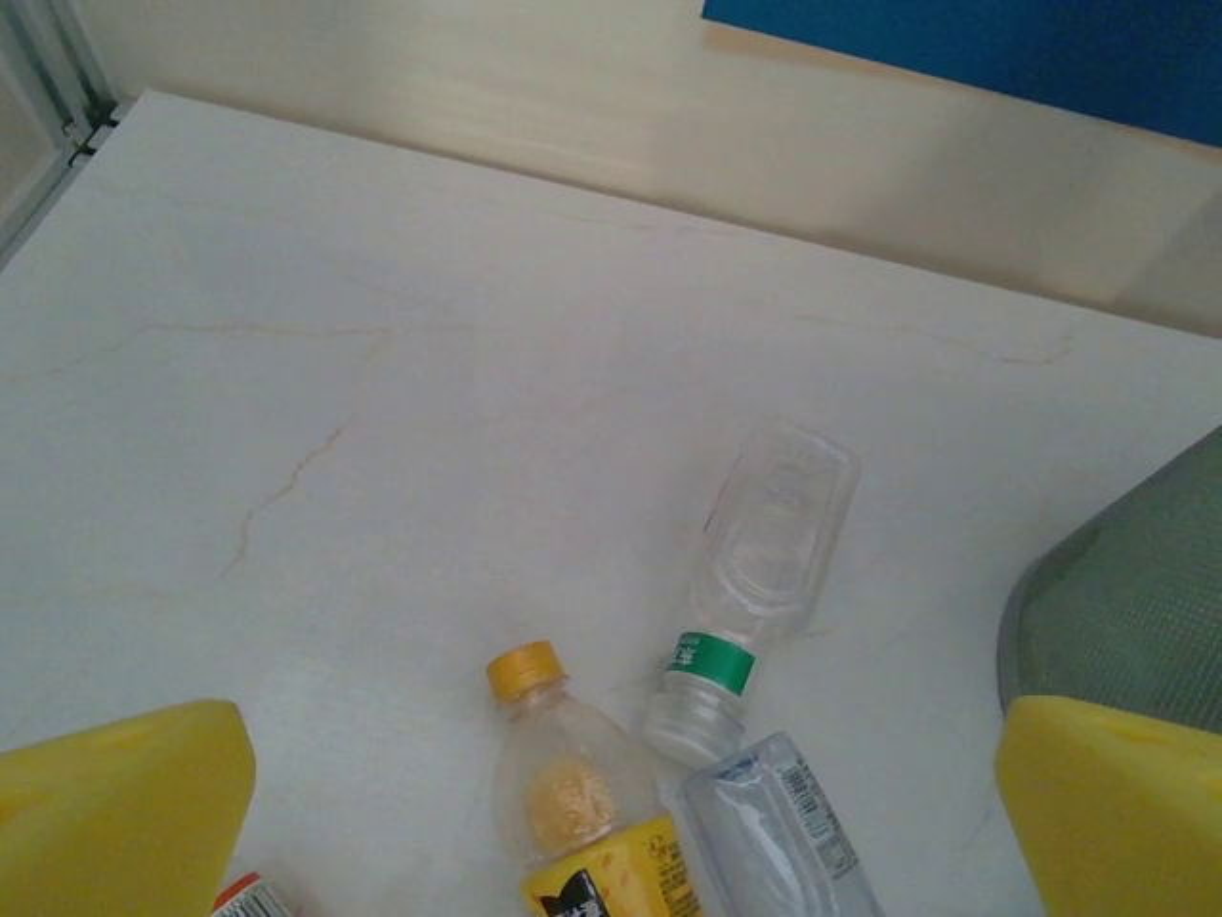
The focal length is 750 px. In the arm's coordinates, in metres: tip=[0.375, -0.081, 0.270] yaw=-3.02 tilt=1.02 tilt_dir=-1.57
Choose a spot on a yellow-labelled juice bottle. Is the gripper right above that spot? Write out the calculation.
Yellow-labelled juice bottle: at (587, 830)
Spot straight below the gripper: (511, 862)
Error right in the picture ≈ 0.025 m
Error up in the picture ≈ 0.009 m
Picture right, in the arm's axes = (cos(yaw), sin(yaw)) = (cos(-3.02), sin(-3.02)) = (-0.993, -0.121)
Picture up, in the arm's axes = (-sin(yaw), cos(yaw)) = (0.121, -0.993)
Move = error right × picture right + error up × picture up = 0.025 × (-0.993, -0.121) + 0.009 × (0.121, -0.993) = (-0.024, -0.012) m
New position = tip + move = (0.375, -0.081) + (-0.024, -0.012) = (0.351, -0.093) m
Length of the move = √((-0.024)² + (-0.012)²) = 0.027 m
Lined up (within 0.02 m)? 0.027 ≥ 0.02, so no
